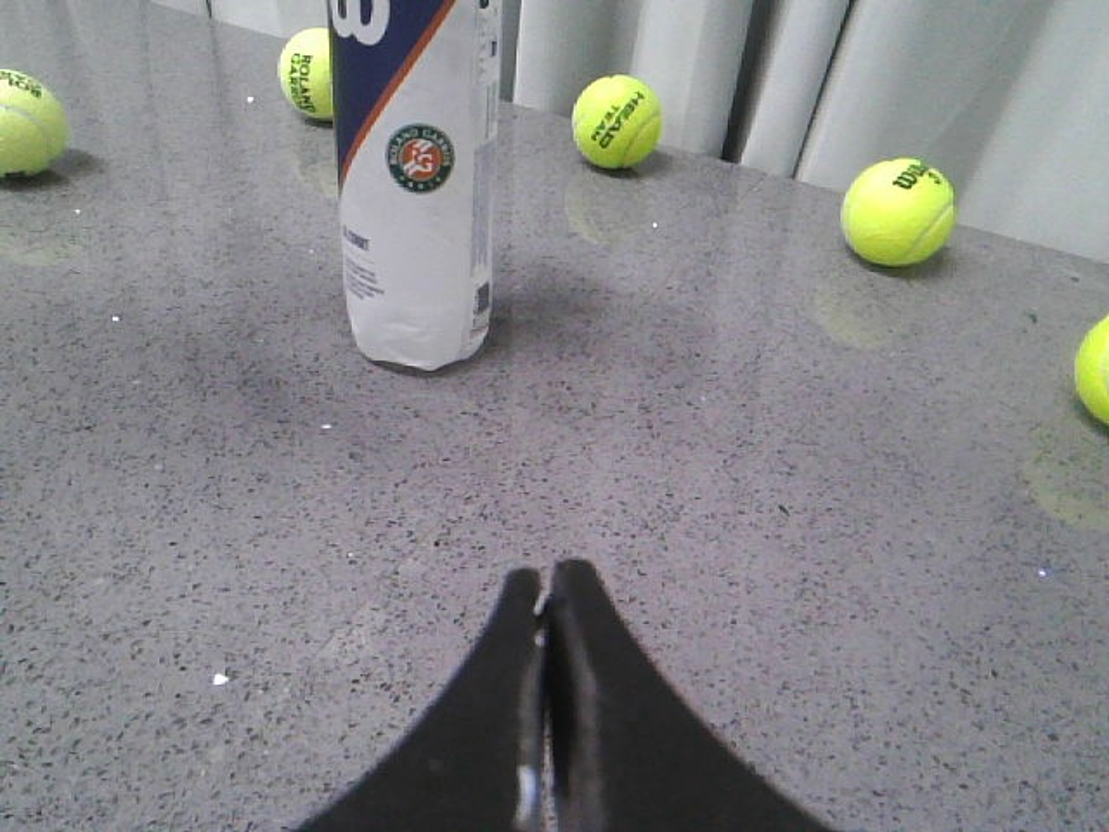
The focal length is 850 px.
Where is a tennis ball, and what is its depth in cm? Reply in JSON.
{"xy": [32, 117], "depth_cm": 53.6}
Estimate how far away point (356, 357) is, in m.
0.433
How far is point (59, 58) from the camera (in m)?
0.725
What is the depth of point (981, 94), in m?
0.607
